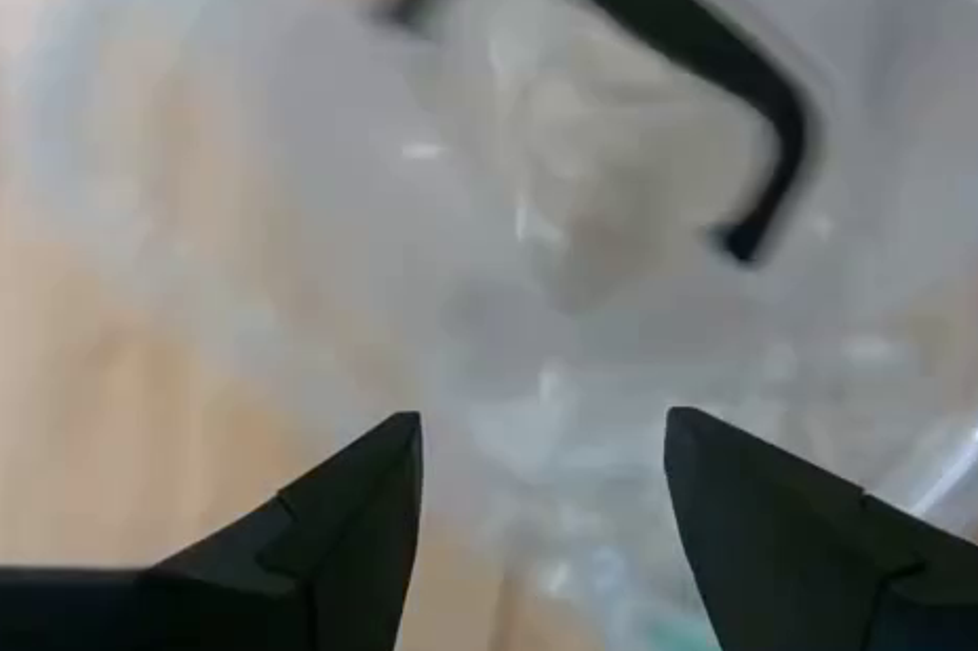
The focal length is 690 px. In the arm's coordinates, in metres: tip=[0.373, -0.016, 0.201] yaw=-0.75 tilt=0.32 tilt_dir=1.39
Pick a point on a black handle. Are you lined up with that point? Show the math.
Black handle: pixel (654, 9)
Going straight down, the gripper lands at: (580, 327)
Error right in the image ≈ 0.033 m
Error up in the image ≈ 0.142 m
Image right, in the arm's axes = (cos(yaw), sin(yaw)) = (cos(-0.75), sin(-0.75)) = (0.732, -0.682)
Image up, in the arm's axes = (-sin(yaw), cos(yaw)) = (0.682, 0.732)
Move = error right × image right + error up × image up = 0.033 × (0.732, -0.682) + 0.142 × (0.682, 0.732) = (0.121, 0.081) m
New position = tip + move = (0.373, -0.016) + (0.121, 0.081) = (0.494, 0.065) m
Length of the move = √(0.121² + 0.081²) = 0.146 m
Lined up (within 0.02 m)? 0.146 ≥ 0.02, so no
